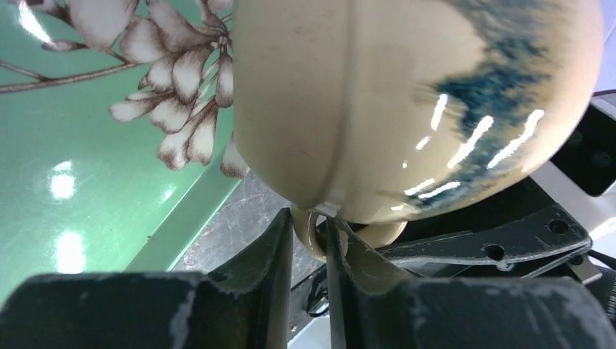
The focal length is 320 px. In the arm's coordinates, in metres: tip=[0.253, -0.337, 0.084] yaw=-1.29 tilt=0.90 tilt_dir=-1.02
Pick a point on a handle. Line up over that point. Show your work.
Handle: pixel (314, 236)
Where the gripper would land: (223, 164)
Gap right in the image ≈ -0.013 m (as if seen from straight overhead; perspective puts the point's pixel right of the landing spot)
Gap up in the image ≈ 0.007 m (as if seen from straight overhead; perspective puts the point's pixel below the landing spot)
Image right, in the arm's axes = (cos(yaw), sin(yaw)) = (cos(-1.29), sin(-1.29)) = (0.277, -0.961)
Image up, in the arm's axes = (-sin(yaw), cos(yaw)) = (0.961, 0.277)
Move = gap right * image right + gap up * image up = -0.013 * (0.277, -0.961) + 0.007 * (0.961, 0.277) = (0.003, 0.014) m
Goal = tip + move = (0.253, -0.337) + (0.003, 0.014) = (0.256, -0.323) m
Length of the move = sqrt(0.003^2 + 0.014^2) = 0.014 m
Already lined up (within 0.02 m)? 0.014 < 0.02, so yes
